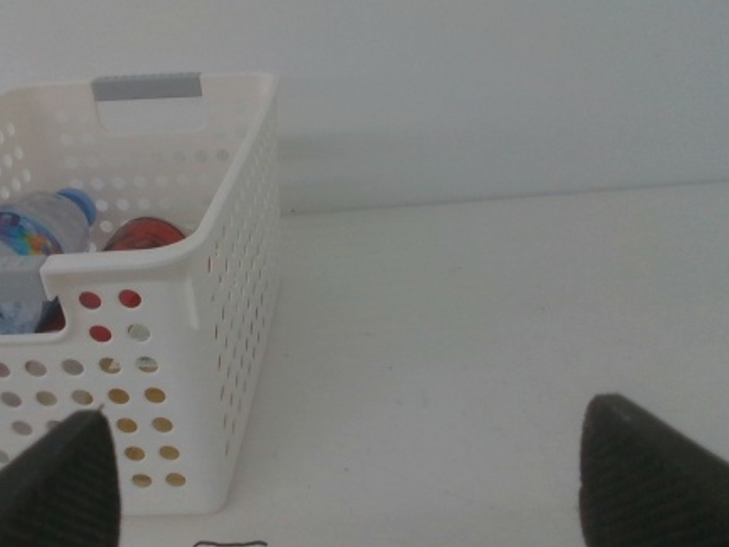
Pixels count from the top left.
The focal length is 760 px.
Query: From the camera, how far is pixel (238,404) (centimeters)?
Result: Around 37.1 centimeters.
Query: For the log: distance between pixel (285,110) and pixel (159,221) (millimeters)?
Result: Somewhere around 172 millimeters.
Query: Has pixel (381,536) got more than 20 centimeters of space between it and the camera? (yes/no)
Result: yes
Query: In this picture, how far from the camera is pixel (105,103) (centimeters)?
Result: The depth is 50.3 centimeters.
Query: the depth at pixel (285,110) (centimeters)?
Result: Looks like 60.8 centimeters.
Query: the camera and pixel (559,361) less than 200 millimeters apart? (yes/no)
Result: no
